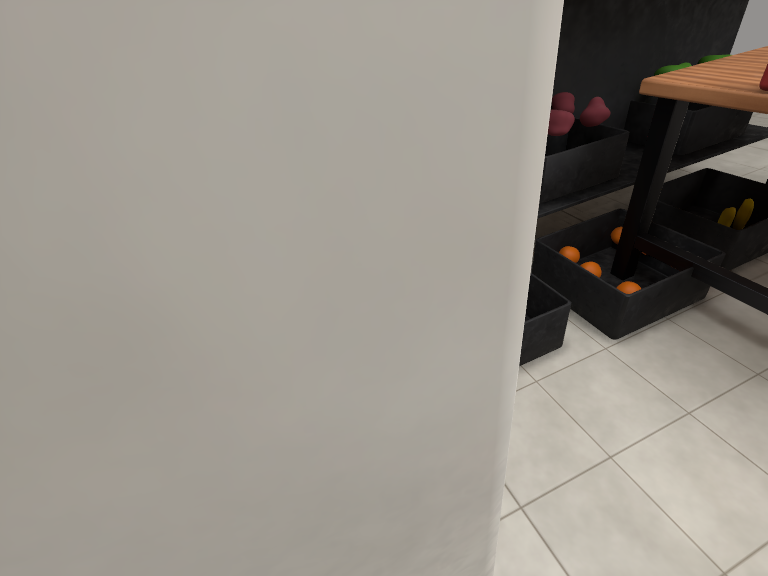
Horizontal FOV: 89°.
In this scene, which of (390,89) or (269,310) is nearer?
(390,89)

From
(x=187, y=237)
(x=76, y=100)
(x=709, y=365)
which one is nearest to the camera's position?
(x=76, y=100)

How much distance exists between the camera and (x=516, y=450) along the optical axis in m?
1.205

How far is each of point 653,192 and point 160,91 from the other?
1801 mm

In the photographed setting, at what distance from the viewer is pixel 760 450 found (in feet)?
3.658

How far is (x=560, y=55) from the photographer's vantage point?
1.700 m

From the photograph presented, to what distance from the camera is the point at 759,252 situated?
1.746 metres

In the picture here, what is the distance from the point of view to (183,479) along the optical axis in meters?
0.211

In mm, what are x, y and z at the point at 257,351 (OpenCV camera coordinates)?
(-60, 30, 186)

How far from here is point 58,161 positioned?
0.119 meters

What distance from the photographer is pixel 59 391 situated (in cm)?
15.8

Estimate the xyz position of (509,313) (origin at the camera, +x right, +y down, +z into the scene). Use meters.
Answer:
(0.080, 0.016, 0.249)

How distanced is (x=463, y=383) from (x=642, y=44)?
229.6 centimetres

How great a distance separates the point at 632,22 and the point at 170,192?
91.28 inches

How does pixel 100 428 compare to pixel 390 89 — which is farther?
pixel 100 428

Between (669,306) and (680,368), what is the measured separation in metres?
0.273

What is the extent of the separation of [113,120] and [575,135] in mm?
2167

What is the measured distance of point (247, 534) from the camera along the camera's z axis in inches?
10.29

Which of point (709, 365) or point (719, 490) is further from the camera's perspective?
point (709, 365)

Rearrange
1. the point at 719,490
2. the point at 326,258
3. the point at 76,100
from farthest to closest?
the point at 719,490, the point at 326,258, the point at 76,100

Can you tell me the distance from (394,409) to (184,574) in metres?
0.176

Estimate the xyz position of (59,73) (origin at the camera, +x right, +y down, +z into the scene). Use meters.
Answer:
(-0.090, -0.060, 0.109)

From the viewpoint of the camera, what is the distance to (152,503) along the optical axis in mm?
211
